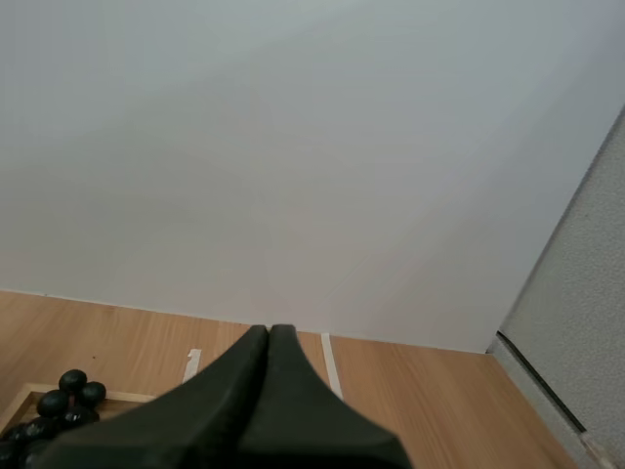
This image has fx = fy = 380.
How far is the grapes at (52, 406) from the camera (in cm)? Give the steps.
Actual size ≈ 1.9 cm
Edge pixels: (52, 390), (52, 416)
Apparent size = 416 - 390 = 26 px
Distance = focal length * actual size / apparent size = 380 * 1.9 / 26 = 27.8 cm
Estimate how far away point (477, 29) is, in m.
0.371
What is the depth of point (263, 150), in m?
0.403
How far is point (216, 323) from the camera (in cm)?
48.8
